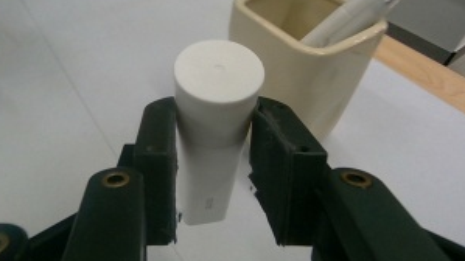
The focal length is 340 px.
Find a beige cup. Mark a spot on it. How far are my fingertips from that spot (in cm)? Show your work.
Where the fingertips would meet: at (211, 126), depth: about 11.2 cm
Beige cup: at (314, 75), depth: about 19.6 cm
Forward = object depth - fingertip depth = 19.6 - 11.2 = 8.4 cm
Right of the fingertips: about 6.7 cm
Down from the fingertips: about -2.5 cm
Total distance = sqrt(forward^2 + right^2 + down^2) = sqrt(8.4^2 + 6.7^2 + (-2.5)^2) = 11.0 cm
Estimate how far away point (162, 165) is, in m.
0.07
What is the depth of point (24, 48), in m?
0.36
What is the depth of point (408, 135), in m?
0.29
